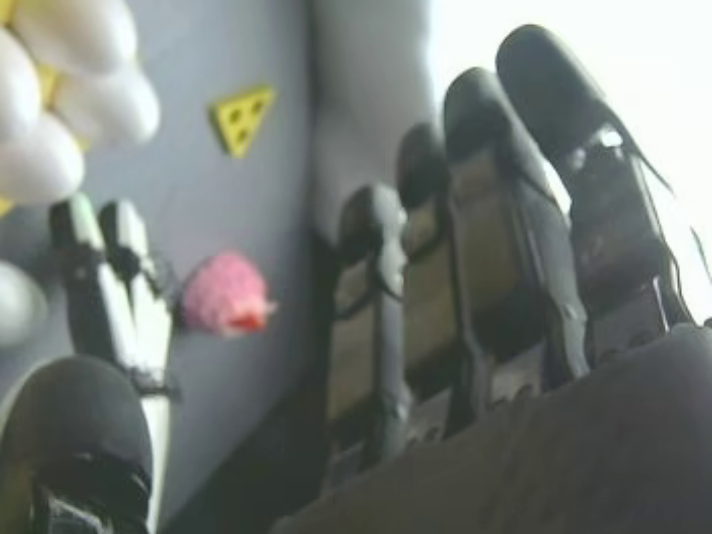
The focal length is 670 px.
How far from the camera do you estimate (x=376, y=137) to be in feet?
1.755

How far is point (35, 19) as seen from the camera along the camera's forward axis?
266 millimetres

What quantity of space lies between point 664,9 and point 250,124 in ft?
0.886

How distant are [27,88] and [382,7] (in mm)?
243

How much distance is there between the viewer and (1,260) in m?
0.364

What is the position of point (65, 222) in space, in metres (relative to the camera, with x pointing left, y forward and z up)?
(0.141, 0.338, 0.021)

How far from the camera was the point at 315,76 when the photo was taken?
1.733ft

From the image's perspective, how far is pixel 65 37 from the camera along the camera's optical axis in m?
0.268

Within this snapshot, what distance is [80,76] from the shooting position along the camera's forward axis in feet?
0.921

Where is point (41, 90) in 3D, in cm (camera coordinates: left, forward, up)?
(13.1, 29.3, 7.3)

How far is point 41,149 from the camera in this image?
280mm

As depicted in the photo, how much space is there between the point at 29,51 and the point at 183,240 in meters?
0.241

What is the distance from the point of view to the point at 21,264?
38.2 centimetres

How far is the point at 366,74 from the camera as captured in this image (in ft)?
1.600

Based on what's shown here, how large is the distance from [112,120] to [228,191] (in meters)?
0.210

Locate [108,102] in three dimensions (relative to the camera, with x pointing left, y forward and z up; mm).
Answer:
(106, 300, 70)
